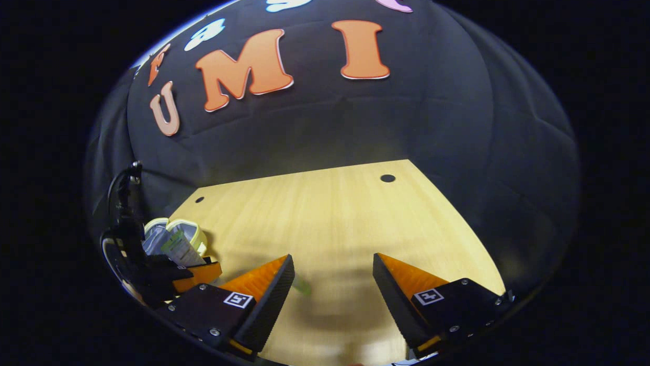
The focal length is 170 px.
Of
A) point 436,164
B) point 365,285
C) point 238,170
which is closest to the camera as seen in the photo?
point 365,285

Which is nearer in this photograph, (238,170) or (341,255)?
(341,255)

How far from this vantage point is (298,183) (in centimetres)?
62.5

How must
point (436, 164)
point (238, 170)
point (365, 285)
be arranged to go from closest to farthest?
point (365, 285), point (436, 164), point (238, 170)

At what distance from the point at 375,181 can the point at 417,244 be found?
289 mm

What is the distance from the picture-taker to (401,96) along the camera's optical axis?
471mm

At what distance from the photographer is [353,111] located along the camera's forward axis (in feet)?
1.721

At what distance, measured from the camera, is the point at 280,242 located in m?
0.386

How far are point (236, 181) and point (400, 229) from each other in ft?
2.395

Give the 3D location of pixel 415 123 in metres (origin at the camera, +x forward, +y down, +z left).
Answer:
(0.535, -0.255, -0.342)

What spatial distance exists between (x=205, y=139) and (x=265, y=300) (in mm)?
752

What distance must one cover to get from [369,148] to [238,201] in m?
0.557

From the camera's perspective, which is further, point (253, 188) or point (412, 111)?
point (253, 188)

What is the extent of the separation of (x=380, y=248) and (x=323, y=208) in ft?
0.692

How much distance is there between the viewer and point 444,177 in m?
0.611

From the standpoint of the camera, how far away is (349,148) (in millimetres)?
622

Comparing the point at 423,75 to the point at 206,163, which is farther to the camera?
the point at 206,163

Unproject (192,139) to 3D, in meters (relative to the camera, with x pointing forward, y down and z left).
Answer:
(0.559, -0.228, 0.602)

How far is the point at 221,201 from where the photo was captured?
0.608 m

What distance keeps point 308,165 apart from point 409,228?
1.536 ft

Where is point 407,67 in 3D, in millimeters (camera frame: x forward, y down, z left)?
(390, -451, -277)

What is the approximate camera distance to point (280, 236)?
1.316ft

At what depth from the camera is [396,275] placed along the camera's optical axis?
100 millimetres
